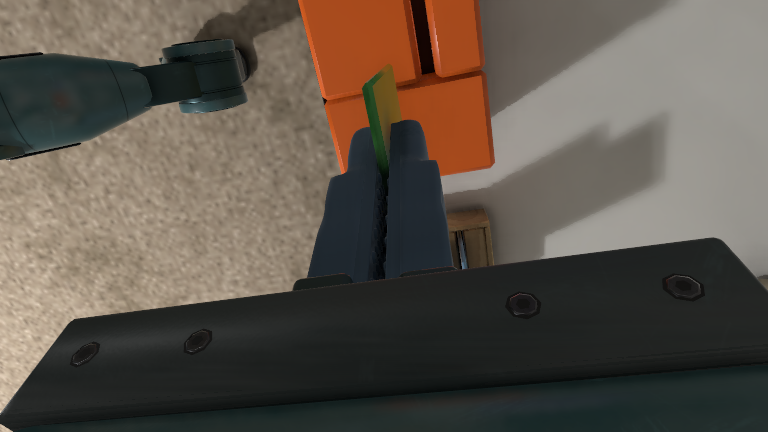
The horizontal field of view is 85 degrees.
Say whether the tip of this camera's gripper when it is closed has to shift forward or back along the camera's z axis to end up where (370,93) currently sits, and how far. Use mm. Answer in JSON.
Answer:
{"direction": "back", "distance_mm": 36}

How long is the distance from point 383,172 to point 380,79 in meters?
0.034

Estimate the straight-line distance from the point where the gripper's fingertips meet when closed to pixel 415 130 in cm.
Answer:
1.8

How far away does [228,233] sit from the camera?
125.3cm

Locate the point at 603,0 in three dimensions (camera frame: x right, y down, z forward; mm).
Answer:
(153, -150, 291)

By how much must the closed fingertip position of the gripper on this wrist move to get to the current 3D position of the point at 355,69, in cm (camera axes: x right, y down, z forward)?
(-1.8, -5.4, 7.3)

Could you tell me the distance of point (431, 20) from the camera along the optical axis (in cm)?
21.2

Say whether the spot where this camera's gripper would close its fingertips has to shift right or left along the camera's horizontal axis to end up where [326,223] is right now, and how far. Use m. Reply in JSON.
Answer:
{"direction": "left", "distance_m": 0.017}

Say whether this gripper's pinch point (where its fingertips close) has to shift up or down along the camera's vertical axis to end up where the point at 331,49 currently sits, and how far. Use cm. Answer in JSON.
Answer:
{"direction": "up", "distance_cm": 6.3}

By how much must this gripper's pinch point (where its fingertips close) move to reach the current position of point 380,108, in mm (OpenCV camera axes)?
(-4, -8, -26)

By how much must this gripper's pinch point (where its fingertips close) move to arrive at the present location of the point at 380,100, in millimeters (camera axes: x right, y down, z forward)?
(-4, -11, -23)

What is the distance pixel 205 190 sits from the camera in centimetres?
120.2

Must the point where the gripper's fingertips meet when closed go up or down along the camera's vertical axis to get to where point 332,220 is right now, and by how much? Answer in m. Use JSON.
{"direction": "down", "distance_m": 0.026}

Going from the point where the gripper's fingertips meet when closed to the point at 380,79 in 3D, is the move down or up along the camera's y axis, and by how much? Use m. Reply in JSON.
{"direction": "up", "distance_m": 0.020}

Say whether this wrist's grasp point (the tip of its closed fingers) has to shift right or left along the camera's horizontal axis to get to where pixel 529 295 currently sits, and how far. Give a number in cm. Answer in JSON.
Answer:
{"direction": "right", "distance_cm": 1.8}

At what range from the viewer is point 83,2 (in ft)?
3.357

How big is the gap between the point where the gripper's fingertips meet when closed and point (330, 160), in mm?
1000

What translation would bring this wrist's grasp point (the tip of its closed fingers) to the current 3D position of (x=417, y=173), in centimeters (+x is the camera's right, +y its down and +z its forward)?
(0.7, 1.3, -3.7)

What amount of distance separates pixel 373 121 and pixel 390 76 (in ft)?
0.213

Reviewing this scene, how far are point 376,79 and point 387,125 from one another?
0.015 meters
